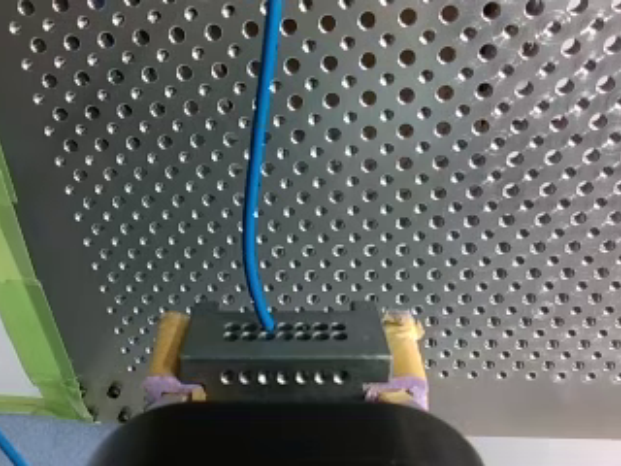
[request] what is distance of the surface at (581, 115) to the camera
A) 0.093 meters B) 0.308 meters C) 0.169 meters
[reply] B)
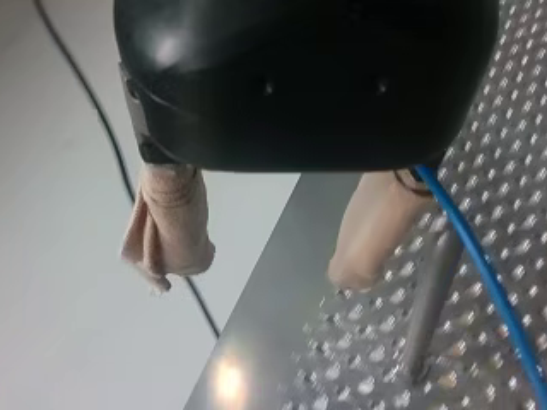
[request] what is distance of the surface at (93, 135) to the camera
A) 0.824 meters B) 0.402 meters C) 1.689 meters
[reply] A)
